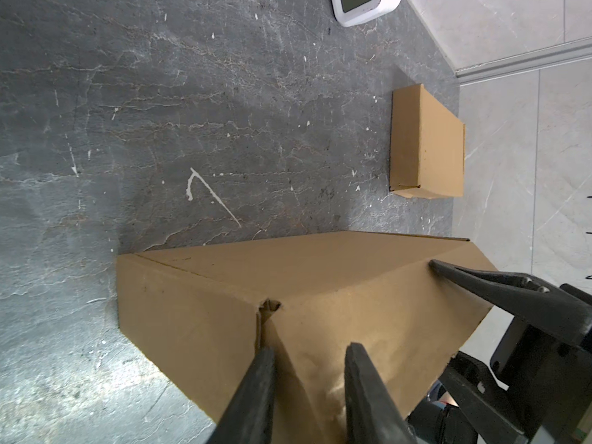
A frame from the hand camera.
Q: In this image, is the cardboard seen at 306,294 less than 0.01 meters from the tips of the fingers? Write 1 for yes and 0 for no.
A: 0
